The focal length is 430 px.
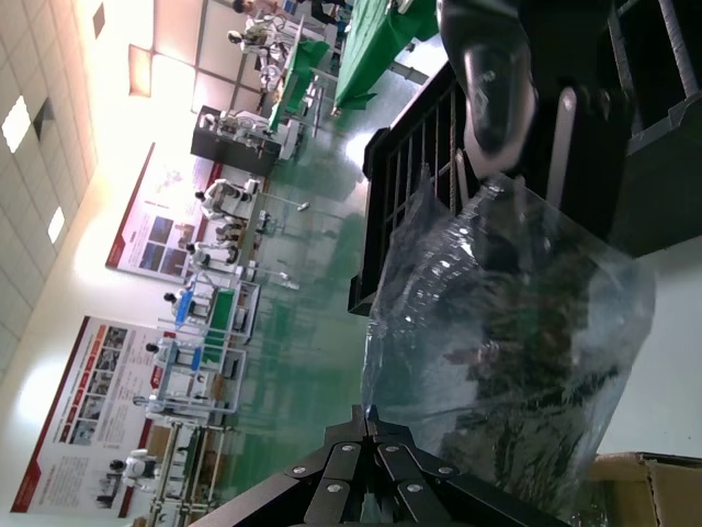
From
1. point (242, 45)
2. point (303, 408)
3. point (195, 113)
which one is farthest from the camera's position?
point (195, 113)

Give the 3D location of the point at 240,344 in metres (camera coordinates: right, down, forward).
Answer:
(-1.694, 1.302, 6.791)

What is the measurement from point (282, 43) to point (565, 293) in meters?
6.453

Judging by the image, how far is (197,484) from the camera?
586.8cm

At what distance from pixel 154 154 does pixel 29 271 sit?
3.248m

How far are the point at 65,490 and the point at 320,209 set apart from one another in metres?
5.782

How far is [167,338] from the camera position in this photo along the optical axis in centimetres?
665.4

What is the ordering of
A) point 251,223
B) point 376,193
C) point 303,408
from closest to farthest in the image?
point 376,193 → point 303,408 → point 251,223

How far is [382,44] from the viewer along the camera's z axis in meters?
1.701

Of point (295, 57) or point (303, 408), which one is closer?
point (303, 408)

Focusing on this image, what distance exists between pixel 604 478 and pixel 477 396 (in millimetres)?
301

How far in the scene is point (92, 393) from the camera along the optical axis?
269.79 inches

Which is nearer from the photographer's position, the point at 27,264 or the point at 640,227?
the point at 640,227

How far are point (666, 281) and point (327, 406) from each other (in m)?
3.091

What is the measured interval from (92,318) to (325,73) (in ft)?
17.938

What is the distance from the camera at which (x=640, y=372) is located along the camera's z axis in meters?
0.407

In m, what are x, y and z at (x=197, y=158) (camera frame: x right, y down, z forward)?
(-3.078, -2.107, 8.801)

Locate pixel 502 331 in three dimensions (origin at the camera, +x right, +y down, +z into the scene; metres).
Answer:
(0.066, 0.030, 0.184)

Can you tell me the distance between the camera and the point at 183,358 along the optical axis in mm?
6551

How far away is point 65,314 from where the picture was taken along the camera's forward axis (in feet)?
22.983

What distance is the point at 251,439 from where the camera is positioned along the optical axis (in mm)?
5186

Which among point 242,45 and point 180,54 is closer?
point 242,45

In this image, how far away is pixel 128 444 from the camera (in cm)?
686.5
